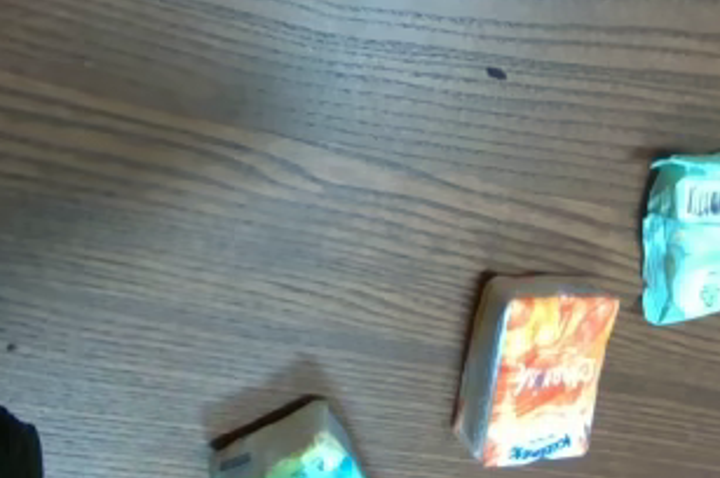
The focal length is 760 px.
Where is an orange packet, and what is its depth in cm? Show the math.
Location: (542, 324)
Endpoints: (513, 466), (554, 278)
Size in the image = √((554 − 513)² + (466 − 278)²) = 192 px
True size ≈ 7.8 cm
Depth = focal length × true size / size in the image = 760 × 7.8 / 192 = 30.9 cm
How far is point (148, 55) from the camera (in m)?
0.258
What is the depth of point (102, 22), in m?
0.251
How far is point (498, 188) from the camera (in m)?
0.306
